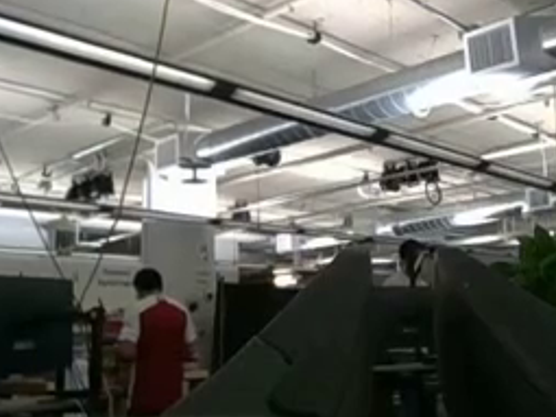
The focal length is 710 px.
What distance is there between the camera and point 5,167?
5546mm

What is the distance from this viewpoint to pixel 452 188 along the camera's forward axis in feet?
17.689

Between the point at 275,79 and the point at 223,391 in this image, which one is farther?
the point at 275,79

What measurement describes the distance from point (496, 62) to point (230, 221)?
276.7cm

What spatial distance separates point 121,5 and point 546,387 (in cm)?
380.0

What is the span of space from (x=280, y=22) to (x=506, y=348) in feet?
12.574

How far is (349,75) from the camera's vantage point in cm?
438.2

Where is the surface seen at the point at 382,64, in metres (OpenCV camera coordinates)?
(0.651, -0.889, 4.276)

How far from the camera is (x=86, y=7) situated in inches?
143.55

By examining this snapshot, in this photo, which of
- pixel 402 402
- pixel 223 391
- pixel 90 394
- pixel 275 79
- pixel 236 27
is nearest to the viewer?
pixel 223 391

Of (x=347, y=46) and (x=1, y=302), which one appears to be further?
(x=347, y=46)

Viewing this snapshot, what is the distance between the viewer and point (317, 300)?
86 millimetres

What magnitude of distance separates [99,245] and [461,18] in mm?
3207

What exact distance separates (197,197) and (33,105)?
55.34 inches

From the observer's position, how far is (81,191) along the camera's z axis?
5.598 m

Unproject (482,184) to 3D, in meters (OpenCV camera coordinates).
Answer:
(1.590, -0.185, 5.352)

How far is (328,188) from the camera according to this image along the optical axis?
5.576 m

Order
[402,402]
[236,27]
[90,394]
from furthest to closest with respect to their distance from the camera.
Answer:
[402,402] > [236,27] > [90,394]

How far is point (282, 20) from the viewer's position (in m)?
3.757

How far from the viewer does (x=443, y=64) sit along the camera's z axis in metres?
3.805

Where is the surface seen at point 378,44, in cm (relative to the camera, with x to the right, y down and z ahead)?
(59.0, -95.6, 403.9)

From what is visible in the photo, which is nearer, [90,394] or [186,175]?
[90,394]

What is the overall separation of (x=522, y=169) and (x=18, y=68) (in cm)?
355.3
